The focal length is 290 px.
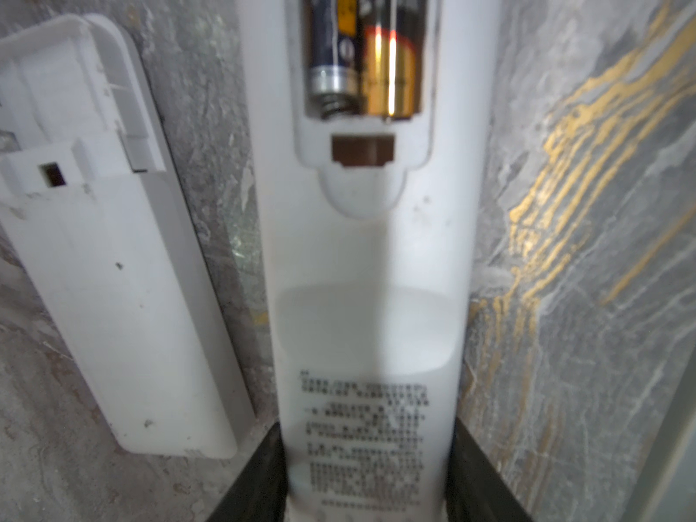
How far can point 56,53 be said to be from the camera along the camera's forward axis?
3.29 inches

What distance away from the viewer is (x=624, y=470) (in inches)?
3.45

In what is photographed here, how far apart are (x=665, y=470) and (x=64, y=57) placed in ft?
0.681

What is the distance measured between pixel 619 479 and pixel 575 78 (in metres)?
0.114

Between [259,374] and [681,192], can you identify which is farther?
[259,374]

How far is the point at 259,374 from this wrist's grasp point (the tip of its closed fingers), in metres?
0.043

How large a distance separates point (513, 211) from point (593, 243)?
21mm

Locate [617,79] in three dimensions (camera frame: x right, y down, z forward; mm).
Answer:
(58, -36, 61)

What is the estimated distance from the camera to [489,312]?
8.2cm

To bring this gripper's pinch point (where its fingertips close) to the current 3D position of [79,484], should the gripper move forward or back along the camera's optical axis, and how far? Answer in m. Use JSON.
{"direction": "forward", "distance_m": 0.072}

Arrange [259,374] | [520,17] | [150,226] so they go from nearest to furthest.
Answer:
[520,17] → [150,226] → [259,374]

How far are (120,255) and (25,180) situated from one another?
33 mm

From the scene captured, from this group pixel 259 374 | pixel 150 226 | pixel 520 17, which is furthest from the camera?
pixel 259 374

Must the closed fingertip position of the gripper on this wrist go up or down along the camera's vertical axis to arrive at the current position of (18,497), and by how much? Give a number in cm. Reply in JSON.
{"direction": "down", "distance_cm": 8.3}

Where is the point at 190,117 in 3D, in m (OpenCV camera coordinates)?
(-0.044, -0.037, 0.086)

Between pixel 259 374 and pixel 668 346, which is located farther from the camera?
pixel 259 374

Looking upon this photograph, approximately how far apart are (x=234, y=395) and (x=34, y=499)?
7.53 inches

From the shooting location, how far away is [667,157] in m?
0.062

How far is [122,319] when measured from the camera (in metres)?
0.090

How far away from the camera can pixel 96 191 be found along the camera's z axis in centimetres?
7.9

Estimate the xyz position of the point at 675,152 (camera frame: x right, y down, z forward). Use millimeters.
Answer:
(73, -22, 62)

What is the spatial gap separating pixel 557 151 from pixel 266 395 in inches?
4.59

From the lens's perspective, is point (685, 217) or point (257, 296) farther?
point (257, 296)

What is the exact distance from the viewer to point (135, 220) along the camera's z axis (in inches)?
3.20

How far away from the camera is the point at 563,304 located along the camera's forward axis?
7.7cm

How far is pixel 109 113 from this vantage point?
0.080 metres

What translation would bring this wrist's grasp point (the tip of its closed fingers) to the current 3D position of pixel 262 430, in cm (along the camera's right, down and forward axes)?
(-3.8, 1.0, 2.5)
